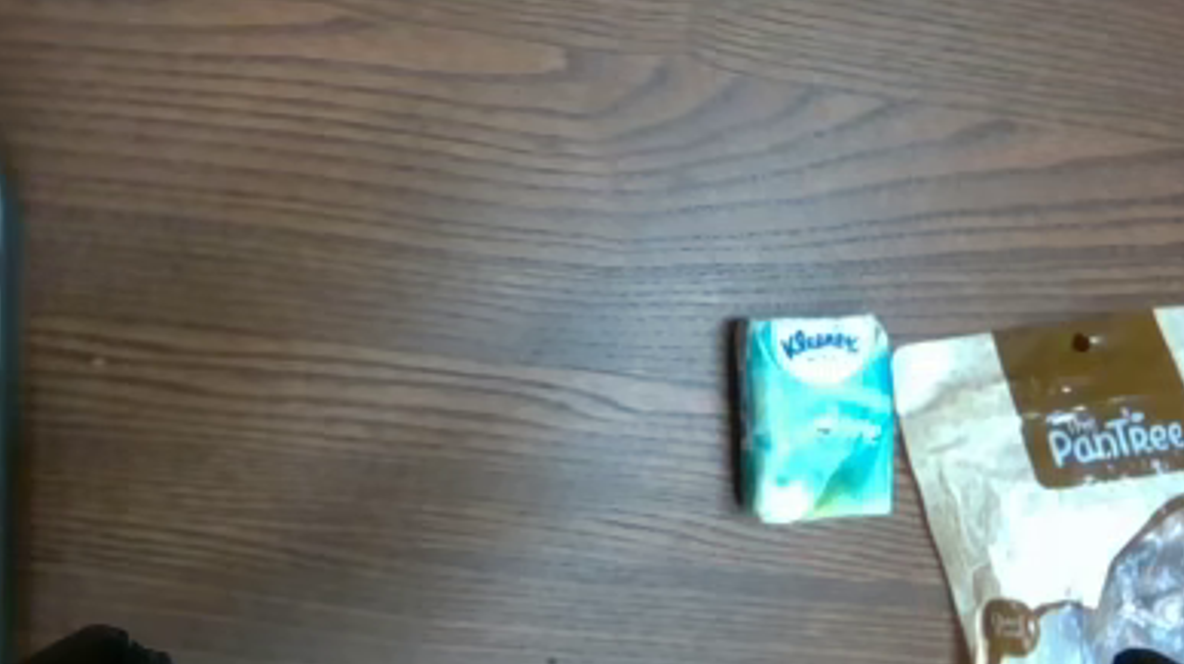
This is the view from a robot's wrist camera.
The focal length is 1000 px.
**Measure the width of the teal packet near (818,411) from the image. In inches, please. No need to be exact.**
2

